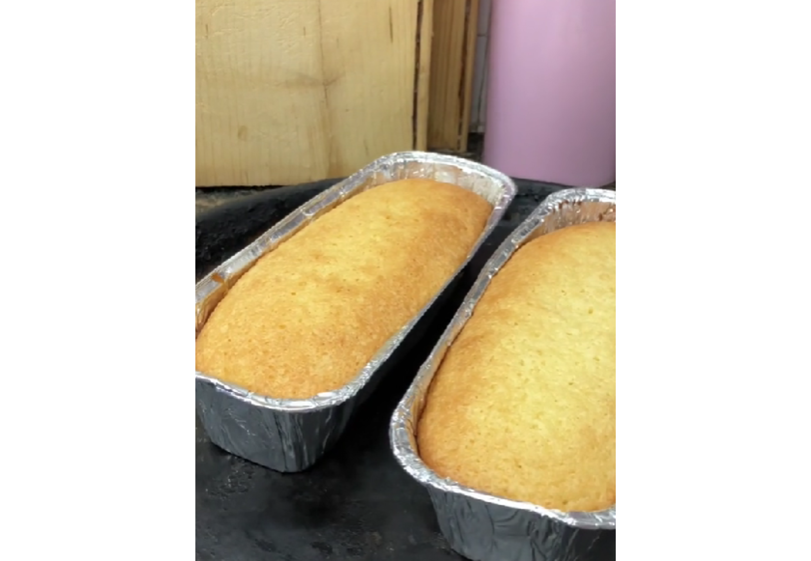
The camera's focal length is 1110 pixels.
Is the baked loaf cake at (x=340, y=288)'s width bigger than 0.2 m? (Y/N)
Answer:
N.
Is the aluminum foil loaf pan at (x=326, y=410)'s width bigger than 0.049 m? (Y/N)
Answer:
Y.
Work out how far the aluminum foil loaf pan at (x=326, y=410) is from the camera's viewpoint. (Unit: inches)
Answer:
22.5 in.
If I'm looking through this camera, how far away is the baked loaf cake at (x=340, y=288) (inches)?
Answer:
25.3 in.
